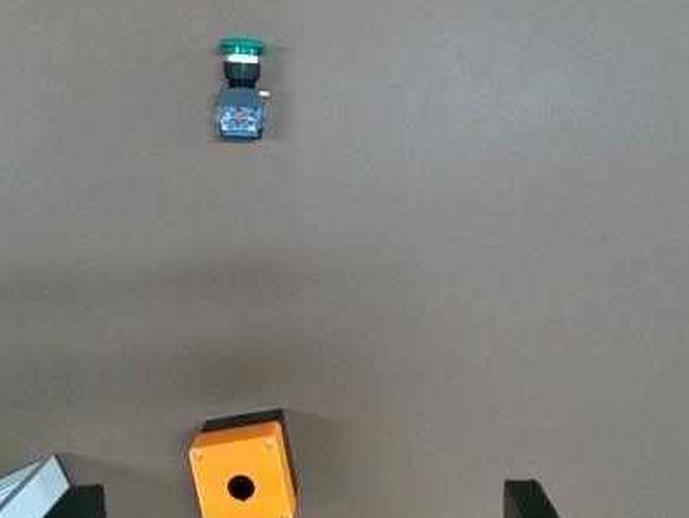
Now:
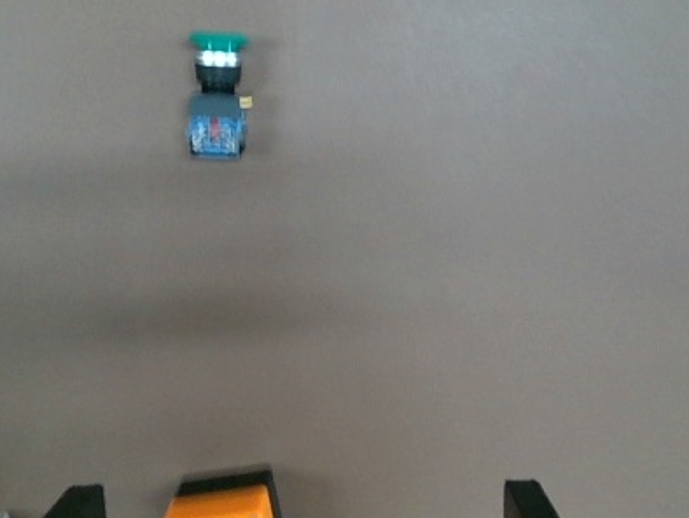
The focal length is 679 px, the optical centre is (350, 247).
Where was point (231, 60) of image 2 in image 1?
[253, 61]
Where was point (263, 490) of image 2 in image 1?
[276, 426]
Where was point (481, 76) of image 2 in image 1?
[453, 73]
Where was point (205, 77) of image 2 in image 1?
[232, 75]
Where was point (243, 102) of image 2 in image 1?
[262, 95]
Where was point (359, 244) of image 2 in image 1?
[357, 212]
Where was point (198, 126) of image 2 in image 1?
[226, 114]
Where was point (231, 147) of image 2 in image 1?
[252, 131]
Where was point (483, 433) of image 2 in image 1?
[465, 376]
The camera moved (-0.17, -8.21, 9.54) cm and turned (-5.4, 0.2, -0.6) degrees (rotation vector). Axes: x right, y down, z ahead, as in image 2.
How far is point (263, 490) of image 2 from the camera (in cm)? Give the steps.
Same point in image 1: (276, 426)
Lens distortion: small
Without the rotation = (276, 426) rotated by (5.4, -0.2, 0.6) degrees = (274, 358)
Disparity in y = 358 - 490 = -132 px
Pixels from centre = 358 - 247 = 111 px
Depth = (focal length * move down - pixels from centre * move ahead) / disparity = (679 * (-8.21) - 111 * 9.54) / (-132) = (-5574.59 - 1058.94) / (-132) = -6633.53 / (-132) = 50.3 cm
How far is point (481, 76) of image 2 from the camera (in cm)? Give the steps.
Same point in image 1: (453, 73)
Lens distortion: small
Without the rotation = (453, 73) rotated by (5.4, -0.2, 0.6) degrees = (456, 4)
Disparity in y = 4 - 76 = -72 px
Pixels from centre = 4 - 247 = -243 px
Depth = (focal length * move down - pixels from centre * move ahead) / disparity = (679 * (-8.21) - (-243) * 9.54) / (-72) = (-5574.59 - (-2318.22)) / (-72) = -3256.37 / (-72) = 45.2 cm
